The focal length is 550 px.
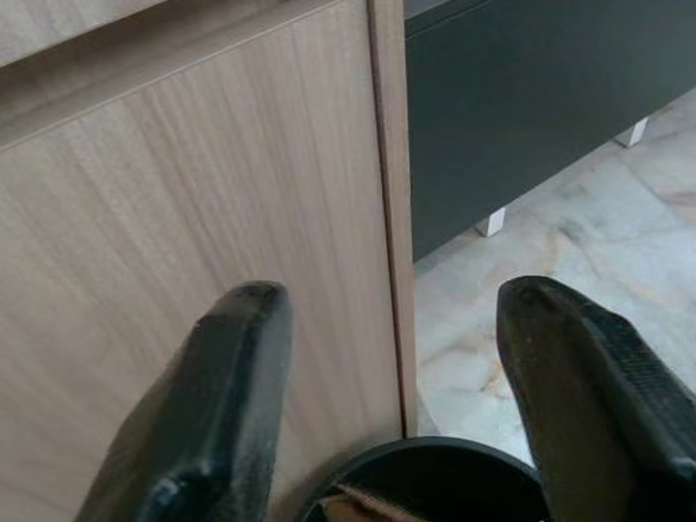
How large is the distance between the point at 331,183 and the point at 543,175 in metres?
0.601

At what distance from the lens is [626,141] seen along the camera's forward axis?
45.54 inches

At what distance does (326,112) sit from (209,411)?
0.209m

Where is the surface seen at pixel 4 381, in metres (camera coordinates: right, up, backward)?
(-0.151, -0.053, -0.240)

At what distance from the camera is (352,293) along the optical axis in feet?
1.198

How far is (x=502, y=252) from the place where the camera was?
1.013m

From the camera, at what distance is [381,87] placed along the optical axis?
262 millimetres

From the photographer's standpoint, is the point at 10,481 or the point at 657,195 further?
the point at 657,195

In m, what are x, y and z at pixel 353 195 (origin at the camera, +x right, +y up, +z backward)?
(0.003, 0.036, -0.302)

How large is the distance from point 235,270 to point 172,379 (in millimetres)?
218

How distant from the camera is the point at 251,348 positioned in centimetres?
7.2

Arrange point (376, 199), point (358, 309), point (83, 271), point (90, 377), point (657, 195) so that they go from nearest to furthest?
point (83, 271) → point (90, 377) → point (376, 199) → point (358, 309) → point (657, 195)

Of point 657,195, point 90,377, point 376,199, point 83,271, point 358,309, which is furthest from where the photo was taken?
point 657,195

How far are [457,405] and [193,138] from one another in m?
0.708

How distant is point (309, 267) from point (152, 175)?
0.120m

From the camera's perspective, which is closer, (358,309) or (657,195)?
(358,309)

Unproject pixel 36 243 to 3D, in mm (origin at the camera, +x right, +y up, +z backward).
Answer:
(-119, 7, -208)

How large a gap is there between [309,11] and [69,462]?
26.4 centimetres

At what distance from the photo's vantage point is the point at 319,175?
0.275 m

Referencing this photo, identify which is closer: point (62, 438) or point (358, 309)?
point (62, 438)

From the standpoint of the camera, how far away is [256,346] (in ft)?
0.240

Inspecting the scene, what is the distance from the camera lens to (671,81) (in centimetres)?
86.1

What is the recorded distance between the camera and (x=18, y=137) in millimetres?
181
